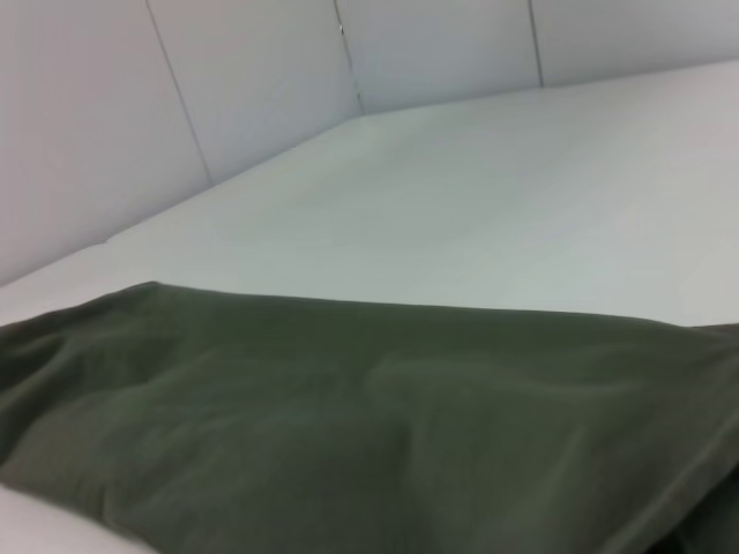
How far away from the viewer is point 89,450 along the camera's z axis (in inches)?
16.39

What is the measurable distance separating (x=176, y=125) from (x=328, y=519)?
2.900 ft

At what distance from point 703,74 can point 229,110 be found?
70.4cm

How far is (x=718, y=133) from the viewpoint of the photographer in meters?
0.685

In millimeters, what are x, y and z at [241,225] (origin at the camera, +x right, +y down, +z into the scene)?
(-161, -66, 841)

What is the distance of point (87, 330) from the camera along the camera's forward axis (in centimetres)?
59.7

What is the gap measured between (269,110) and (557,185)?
2.239 ft

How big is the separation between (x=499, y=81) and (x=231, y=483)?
96.7 cm

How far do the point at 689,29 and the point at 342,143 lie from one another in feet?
1.766

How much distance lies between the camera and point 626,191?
602 millimetres

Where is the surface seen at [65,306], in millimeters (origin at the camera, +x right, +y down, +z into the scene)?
(-319, 27, 723)

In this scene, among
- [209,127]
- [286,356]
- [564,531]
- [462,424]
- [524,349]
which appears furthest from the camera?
[209,127]

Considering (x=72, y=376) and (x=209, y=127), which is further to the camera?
(x=209, y=127)

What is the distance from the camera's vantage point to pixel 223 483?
34.9 centimetres

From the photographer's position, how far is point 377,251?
627 millimetres

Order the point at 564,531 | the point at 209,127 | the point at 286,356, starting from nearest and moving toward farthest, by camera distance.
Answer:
the point at 564,531 → the point at 286,356 → the point at 209,127

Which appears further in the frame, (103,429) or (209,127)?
(209,127)

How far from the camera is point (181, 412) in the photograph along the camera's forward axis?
430mm

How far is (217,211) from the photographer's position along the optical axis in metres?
0.951

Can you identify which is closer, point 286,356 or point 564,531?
point 564,531

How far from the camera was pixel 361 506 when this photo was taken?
0.310m

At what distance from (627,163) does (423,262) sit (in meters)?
0.246

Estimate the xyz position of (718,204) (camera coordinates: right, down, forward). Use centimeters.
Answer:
(25.4, -5.6, 52.4)
